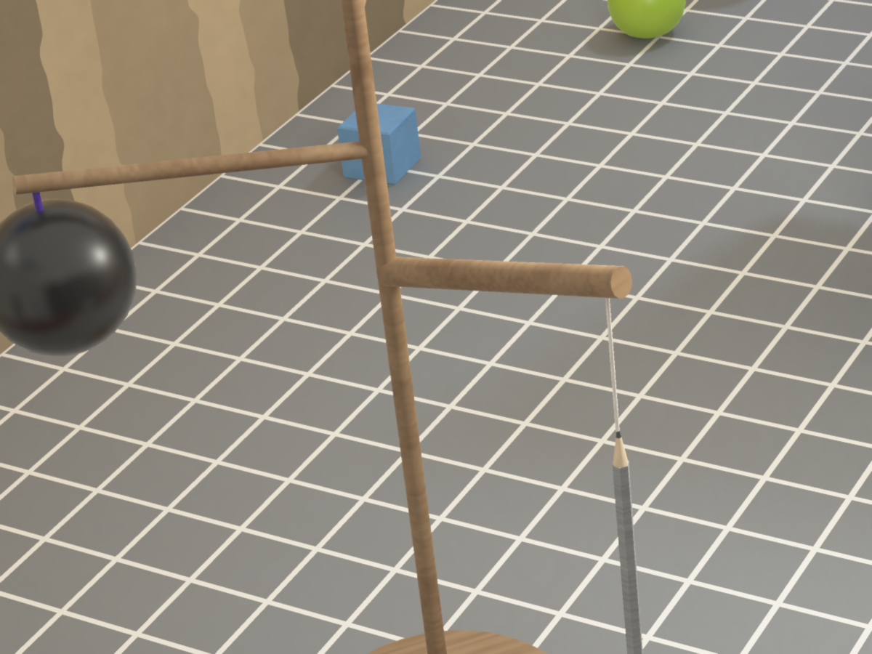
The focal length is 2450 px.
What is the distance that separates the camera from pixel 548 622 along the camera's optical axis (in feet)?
4.269

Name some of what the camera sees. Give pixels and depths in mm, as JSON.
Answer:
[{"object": "ball", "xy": [63, 277], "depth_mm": 1006}]

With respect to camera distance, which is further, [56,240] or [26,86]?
[26,86]

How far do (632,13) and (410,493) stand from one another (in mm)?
806

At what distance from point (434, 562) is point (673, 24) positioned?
2.669ft

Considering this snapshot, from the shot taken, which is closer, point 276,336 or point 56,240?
point 56,240

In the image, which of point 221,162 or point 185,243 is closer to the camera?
point 221,162

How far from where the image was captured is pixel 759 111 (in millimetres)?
1780

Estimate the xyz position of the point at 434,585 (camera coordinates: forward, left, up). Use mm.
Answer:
(1180, 1, -124)

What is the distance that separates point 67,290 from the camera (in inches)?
39.65

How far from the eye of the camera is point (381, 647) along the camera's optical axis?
1.276m

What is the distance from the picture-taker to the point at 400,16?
6.440ft

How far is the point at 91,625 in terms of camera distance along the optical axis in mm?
1340

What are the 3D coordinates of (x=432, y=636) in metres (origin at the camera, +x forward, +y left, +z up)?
(1.194, 0.002, -0.151)

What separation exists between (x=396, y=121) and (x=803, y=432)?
44.0cm

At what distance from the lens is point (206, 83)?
1.743 meters

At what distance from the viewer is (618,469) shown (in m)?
1.047

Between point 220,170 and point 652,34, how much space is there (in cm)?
90.2
